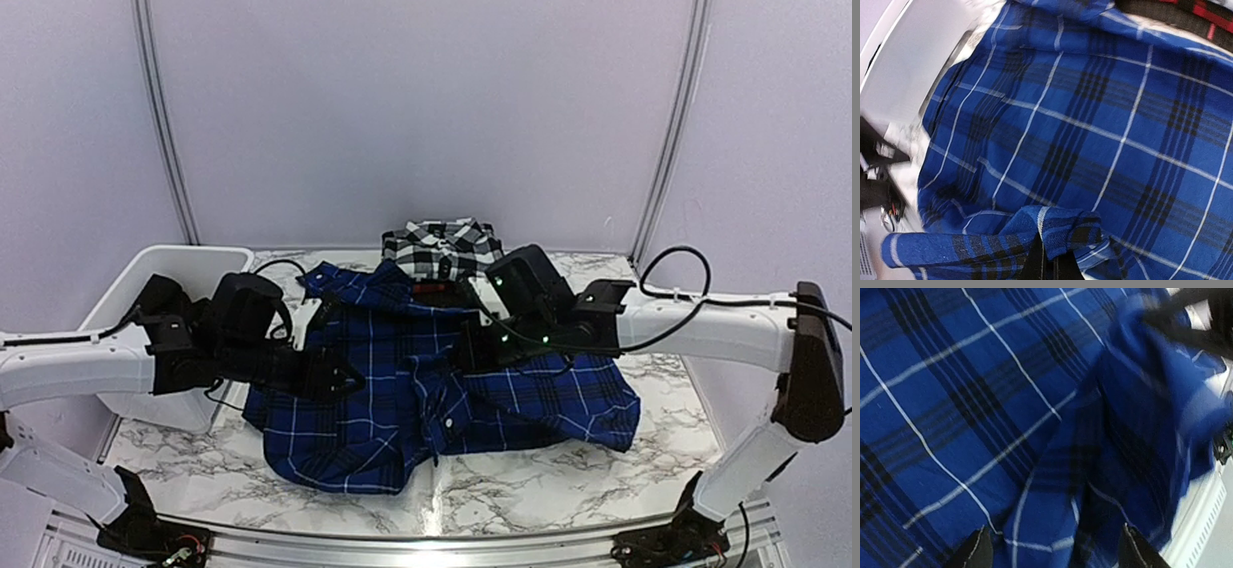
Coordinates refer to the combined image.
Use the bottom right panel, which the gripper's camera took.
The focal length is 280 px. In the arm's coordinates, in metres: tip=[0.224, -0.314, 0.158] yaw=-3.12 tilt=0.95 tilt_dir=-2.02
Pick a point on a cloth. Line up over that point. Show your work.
Cloth: pixel (948, 372)
Where the gripper would land: (962, 519)
Gap right in the picture ~ -0.021 m
Gap up in the picture ~ 0.124 m
Picture right, in the arm's axes = (cos(yaw), sin(yaw)) = (cos(-3.12), sin(-3.12)) = (-1.000, -0.022)
Picture up, in the arm's axes = (-sin(yaw), cos(yaw)) = (0.022, -1.000)
Move = gap right * picture right + gap up * picture up = -0.021 * (-1.000, -0.022) + 0.124 * (0.022, -1.000) = (0.024, -0.124) m
Goal = tip + move = (0.224, -0.314) + (0.024, -0.124) = (0.248, -0.438) m
Length of the move = sqrt(0.024**2 + (-0.124)**2) = 0.126 m
Lined up before moving (within 0.02 m)? 0.126 >= 0.02, so no
